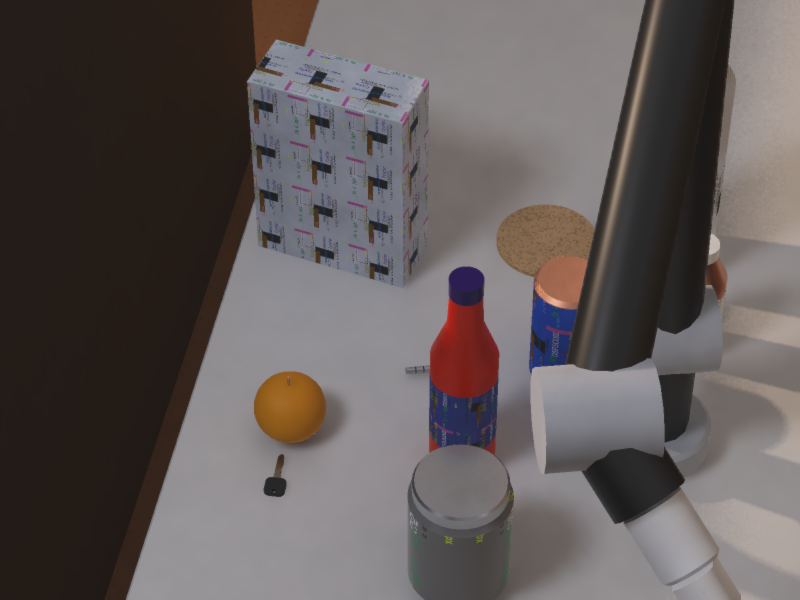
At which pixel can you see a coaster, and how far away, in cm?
(543, 236), 224.6 cm

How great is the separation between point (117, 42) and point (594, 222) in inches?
27.07

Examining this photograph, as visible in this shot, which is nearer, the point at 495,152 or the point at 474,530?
the point at 474,530

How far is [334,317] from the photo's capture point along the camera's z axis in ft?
7.139

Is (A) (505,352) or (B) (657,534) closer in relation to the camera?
(B) (657,534)

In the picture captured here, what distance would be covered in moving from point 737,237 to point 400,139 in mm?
393

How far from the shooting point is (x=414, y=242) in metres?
2.195

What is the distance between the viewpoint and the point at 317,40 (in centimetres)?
246.1

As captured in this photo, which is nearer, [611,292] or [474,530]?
[611,292]

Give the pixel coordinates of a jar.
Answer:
(459, 525)

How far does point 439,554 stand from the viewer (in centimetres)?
188.0

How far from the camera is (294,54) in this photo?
2112 millimetres

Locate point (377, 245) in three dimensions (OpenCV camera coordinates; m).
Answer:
(-0.022, -0.052, 2.173)

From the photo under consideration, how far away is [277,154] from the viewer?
2139mm

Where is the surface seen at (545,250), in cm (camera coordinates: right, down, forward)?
(14.3, -4.9, 223.2)

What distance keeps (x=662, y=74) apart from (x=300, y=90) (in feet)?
1.761

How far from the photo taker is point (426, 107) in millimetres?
2105

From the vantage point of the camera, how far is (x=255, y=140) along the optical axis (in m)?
2.138

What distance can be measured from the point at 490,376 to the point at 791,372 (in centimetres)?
34.0
